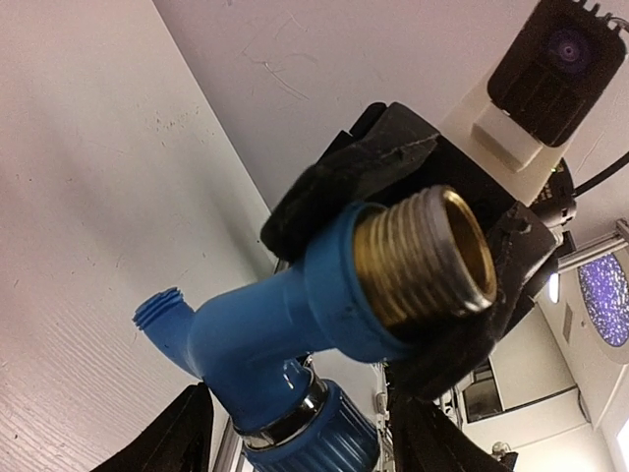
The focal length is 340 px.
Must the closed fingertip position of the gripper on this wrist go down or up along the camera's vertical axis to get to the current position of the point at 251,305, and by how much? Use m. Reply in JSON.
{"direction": "up", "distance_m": 0.037}

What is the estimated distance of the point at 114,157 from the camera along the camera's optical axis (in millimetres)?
299

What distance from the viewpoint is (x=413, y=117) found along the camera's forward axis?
0.327 feet

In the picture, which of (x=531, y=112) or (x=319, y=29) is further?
(x=319, y=29)

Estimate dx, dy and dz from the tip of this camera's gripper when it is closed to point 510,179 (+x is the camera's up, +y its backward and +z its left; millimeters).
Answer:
(70, -13, -74)

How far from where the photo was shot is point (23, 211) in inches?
7.54

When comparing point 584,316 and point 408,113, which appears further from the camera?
point 584,316

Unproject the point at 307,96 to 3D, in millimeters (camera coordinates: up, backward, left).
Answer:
(222, -529, -1)

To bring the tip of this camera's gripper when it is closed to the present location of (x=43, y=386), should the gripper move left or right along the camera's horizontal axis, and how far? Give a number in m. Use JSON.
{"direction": "left", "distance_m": 0.183}

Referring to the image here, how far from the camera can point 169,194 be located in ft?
1.212

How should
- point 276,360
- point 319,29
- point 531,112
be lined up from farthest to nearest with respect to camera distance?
point 319,29 > point 531,112 > point 276,360

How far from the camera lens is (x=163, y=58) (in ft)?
1.400

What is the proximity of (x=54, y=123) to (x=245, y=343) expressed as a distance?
0.987ft

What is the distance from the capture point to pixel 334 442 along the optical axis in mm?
73

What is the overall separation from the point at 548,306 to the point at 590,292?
2111 mm

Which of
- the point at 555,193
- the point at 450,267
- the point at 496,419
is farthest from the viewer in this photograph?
the point at 496,419

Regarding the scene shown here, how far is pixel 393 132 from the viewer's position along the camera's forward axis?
81 mm

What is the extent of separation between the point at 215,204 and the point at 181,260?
123mm

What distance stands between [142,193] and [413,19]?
0.467m

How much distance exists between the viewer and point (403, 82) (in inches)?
19.55

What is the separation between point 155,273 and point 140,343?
0.247 ft

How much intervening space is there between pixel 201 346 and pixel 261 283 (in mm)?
22

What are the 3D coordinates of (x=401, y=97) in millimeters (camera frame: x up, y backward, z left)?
(219, -511, -158)

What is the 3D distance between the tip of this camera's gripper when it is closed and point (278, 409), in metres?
0.025

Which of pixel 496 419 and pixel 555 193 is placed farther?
pixel 496 419

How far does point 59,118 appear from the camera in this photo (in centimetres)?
24.1

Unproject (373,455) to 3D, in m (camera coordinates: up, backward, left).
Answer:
(-0.064, -0.079, -0.019)
